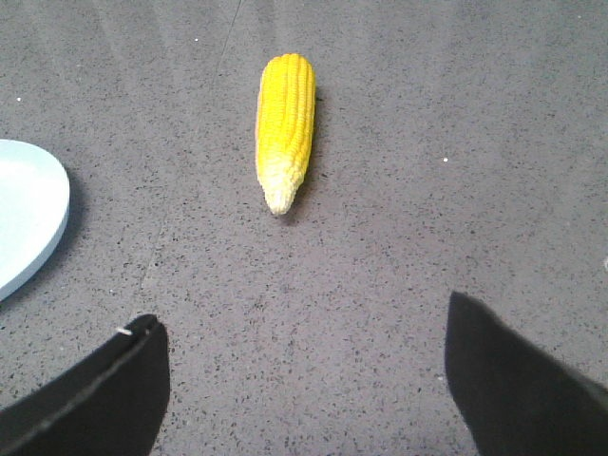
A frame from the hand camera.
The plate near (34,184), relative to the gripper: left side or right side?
Left.
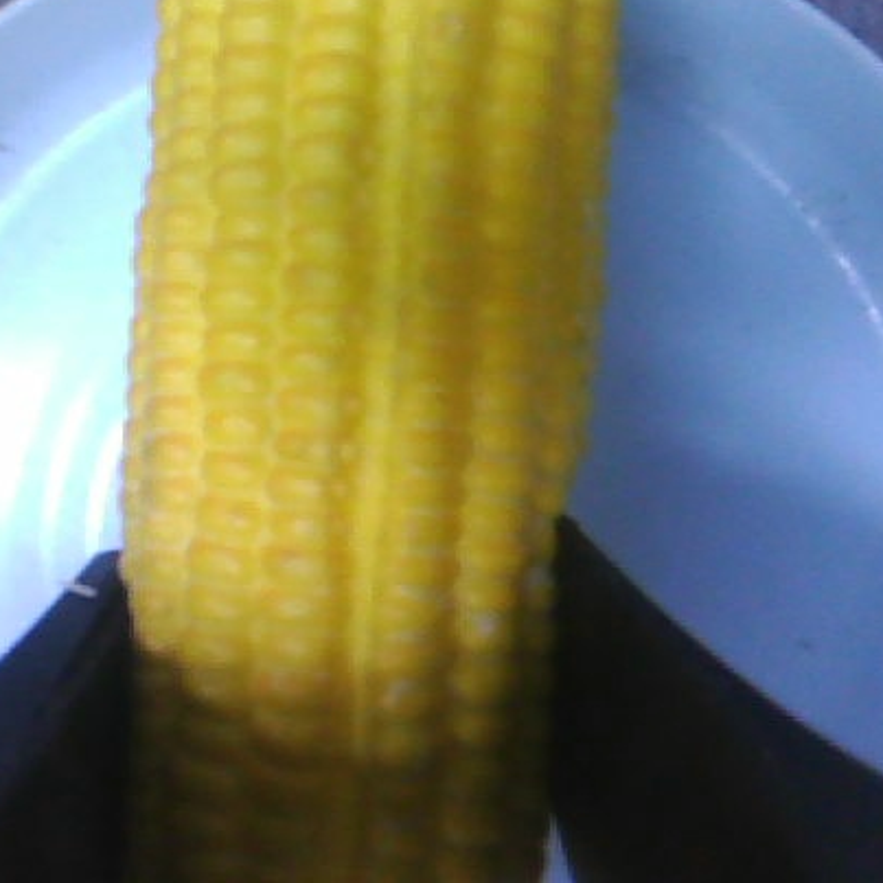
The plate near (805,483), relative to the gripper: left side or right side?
Right.
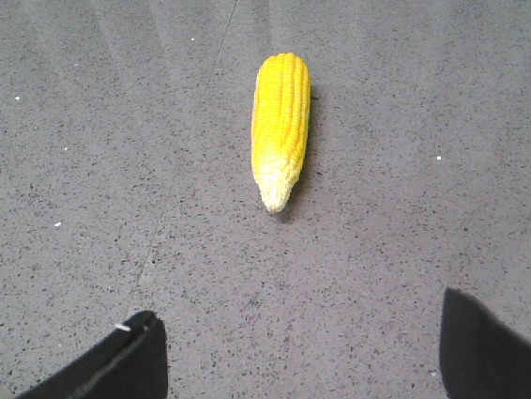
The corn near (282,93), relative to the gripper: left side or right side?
Left.
